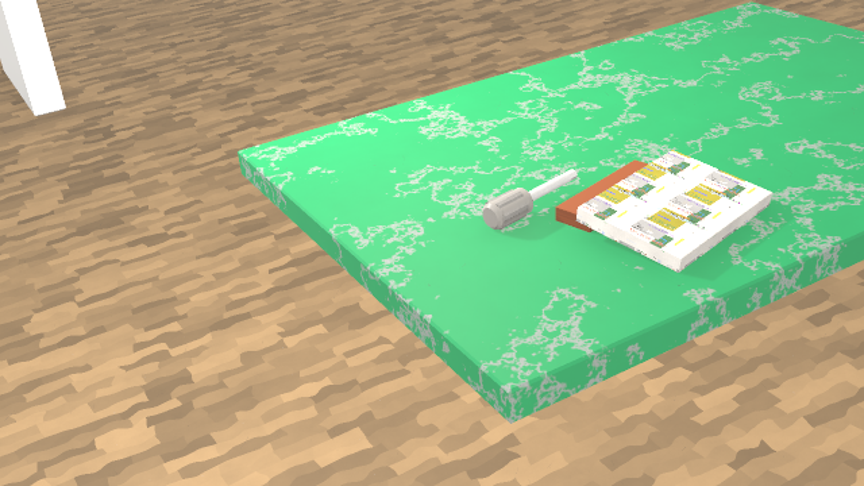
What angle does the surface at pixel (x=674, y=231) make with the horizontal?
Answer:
8°.
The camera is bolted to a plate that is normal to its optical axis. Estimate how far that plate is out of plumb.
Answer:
29°.
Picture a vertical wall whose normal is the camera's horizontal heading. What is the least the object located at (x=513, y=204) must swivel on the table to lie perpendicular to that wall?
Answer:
50°.
